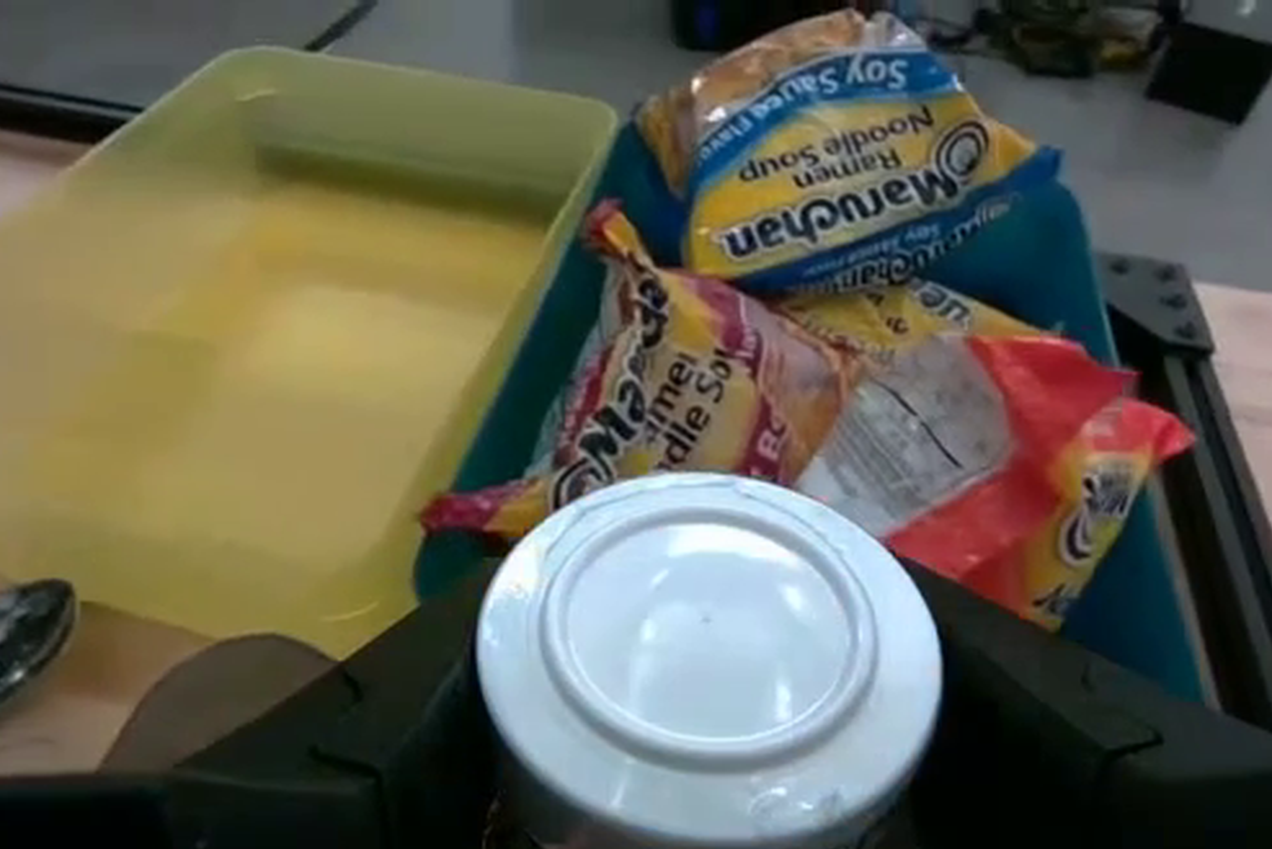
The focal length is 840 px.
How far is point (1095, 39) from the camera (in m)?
2.520
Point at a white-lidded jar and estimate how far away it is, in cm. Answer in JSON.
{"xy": [710, 656], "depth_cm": 7.4}
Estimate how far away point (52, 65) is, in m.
2.299
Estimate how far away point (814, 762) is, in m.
0.069
